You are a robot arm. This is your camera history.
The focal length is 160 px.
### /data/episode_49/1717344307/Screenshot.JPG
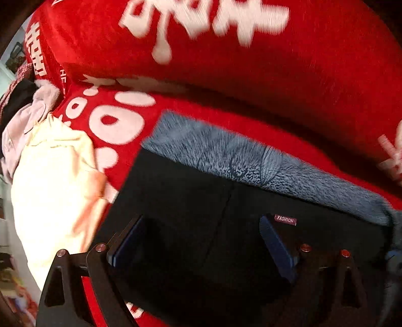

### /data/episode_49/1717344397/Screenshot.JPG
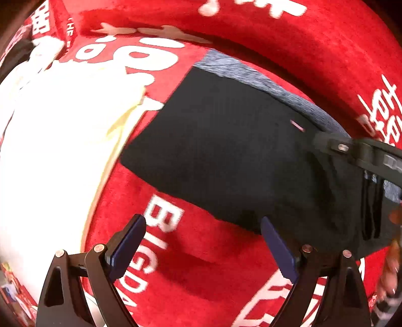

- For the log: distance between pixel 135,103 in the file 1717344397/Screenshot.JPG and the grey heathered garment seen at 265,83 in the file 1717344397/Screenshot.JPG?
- Around 0.155 metres
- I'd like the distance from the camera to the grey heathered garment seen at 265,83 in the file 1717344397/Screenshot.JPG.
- Around 0.157 metres
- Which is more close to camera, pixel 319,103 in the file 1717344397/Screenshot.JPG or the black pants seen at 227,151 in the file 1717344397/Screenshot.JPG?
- The black pants seen at 227,151 in the file 1717344397/Screenshot.JPG
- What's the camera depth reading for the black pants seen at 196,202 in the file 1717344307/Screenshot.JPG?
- Around 0.118 metres
